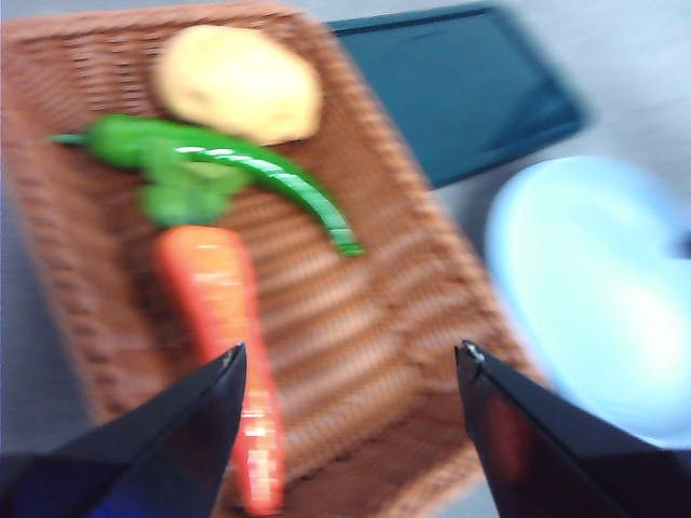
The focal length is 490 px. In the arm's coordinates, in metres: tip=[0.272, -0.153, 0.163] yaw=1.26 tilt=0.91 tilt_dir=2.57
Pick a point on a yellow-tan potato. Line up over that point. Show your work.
Yellow-tan potato: at (233, 81)
Going straight down, the gripper lands at: (268, 443)
Error right in the picture ≈ -0.044 m
Error up in the picture ≈ 0.175 m
Picture right, in the arm's axes = (cos(yaw), sin(yaw)) = (cos(1.26), sin(1.26)) = (0.306, 0.952)
Picture up, in the arm's axes = (-sin(yaw), cos(yaw)) = (-0.952, 0.306)
Move = error right * picture right + error up * picture up = -0.044 * (0.306, 0.952) + 0.175 * (-0.952, 0.306) = (-0.180, 0.012) m
New position = tip + move = (0.272, -0.153) + (-0.180, 0.012) = (0.092, -0.141) m
Length of the move = sqrt((-0.180)^2 + 0.012^2) = 0.180 m
Lined up already (within 0.02 m)? 0.180 >= 0.02, so no
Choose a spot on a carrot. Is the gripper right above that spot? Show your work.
Carrot: at (202, 261)
Going straight down, the gripper lands at: (268, 443)
Error right in the picture ≈ -0.045 m
Error up in the picture ≈ 0.078 m
Picture right, in the arm's axes = (cos(yaw), sin(yaw)) = (cos(1.26), sin(1.26)) = (0.306, 0.952)
Picture up, in the arm's axes = (-sin(yaw), cos(yaw)) = (-0.952, 0.306)
Move = error right * picture right + error up * picture up = -0.045 * (0.306, 0.952) + 0.078 * (-0.952, 0.306) = (-0.088, -0.019) m
New position = tip + move = (0.272, -0.153) + (-0.088, -0.019) = (0.184, -0.172) m
Length of the move = sqrt((-0.088)^2 + (-0.019)^2) = 0.090 m
Lined up (within 0.02 m)? 0.090 >= 0.02, so no
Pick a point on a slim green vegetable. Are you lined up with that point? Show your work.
Slim green vegetable: at (125, 140)
Going straight down, the gripper lands at: (268, 443)
Error right in the picture ≈ -0.094 m
Error up in the picture ≈ 0.145 m
Picture right, in the arm's axes = (cos(yaw), sin(yaw)) = (cos(1.26), sin(1.26)) = (0.306, 0.952)
Picture up, in the arm's axes = (-sin(yaw), cos(yaw)) = (-0.952, 0.306)
Move = error right * picture right + error up * picture up = -0.094 * (0.306, 0.952) + 0.145 * (-0.952, 0.306) = (-0.167, -0.045) m
New position = tip + move = (0.272, -0.153) + (-0.167, -0.045) = (0.105, -0.198) m
Length of the move = sqrt((-0.167)^2 + (-0.045)^2) = 0.173 m
Lined up (within 0.02 m)? 0.173 >= 0.02, so no
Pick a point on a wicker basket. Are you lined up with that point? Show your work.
Wicker basket: at (361, 331)
Going straight down, the gripper lands at: (268, 443)
Error right in the picture ≈ 0.051 m
Error up in the picture ≈ 0.066 m
Picture right, in the arm's axes = (cos(yaw), sin(yaw)) = (cos(1.26), sin(1.26)) = (0.306, 0.952)
Picture up, in the arm's axes = (-sin(yaw), cos(yaw)) = (-0.952, 0.306)
Move = error right * picture right + error up * picture up = 0.051 * (0.306, 0.952) + 0.066 * (-0.952, 0.306) = (-0.047, 0.069) m
New position = tip + move = (0.272, -0.153) + (-0.047, 0.069) = (0.225, -0.084) m
Length of the move = sqrt((-0.047)^2 + 0.069^2) = 0.083 m
Lined up (within 0.02 m)? 0.083 >= 0.02, so no
